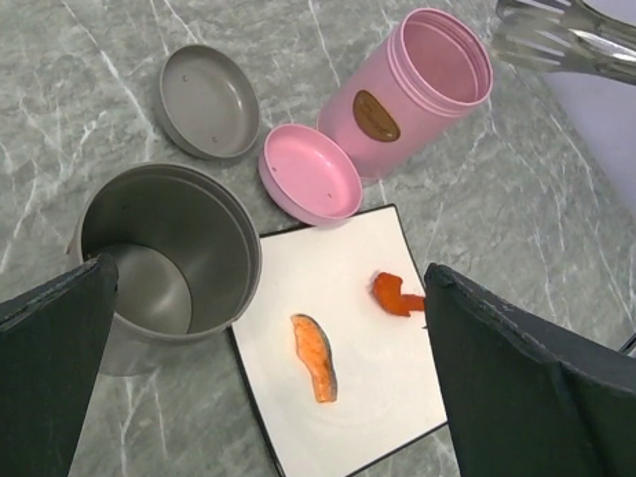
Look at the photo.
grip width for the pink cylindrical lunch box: 9.7 cm
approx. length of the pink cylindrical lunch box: 16.5 cm
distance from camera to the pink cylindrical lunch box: 50.4 cm
